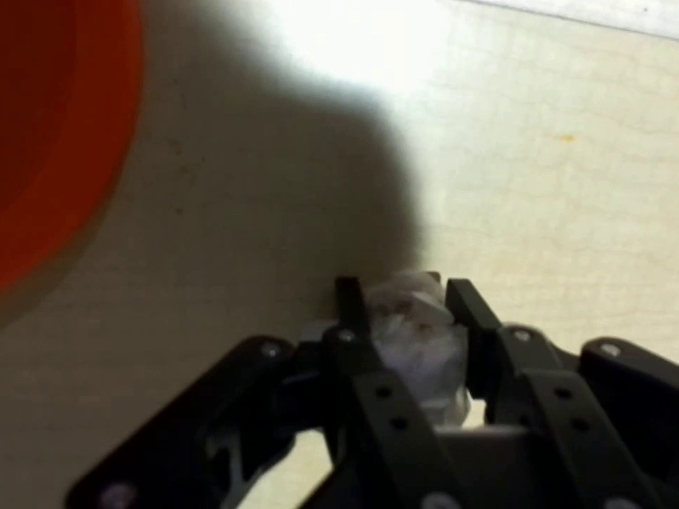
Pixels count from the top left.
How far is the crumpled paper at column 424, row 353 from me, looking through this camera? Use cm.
14.0 centimetres
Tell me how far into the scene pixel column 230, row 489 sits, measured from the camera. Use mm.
97 millimetres
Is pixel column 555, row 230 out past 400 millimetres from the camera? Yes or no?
no
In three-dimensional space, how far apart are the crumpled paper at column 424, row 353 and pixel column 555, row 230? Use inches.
3.3 inches
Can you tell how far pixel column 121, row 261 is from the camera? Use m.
0.154 metres
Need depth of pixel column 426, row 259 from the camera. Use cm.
18.1 centimetres
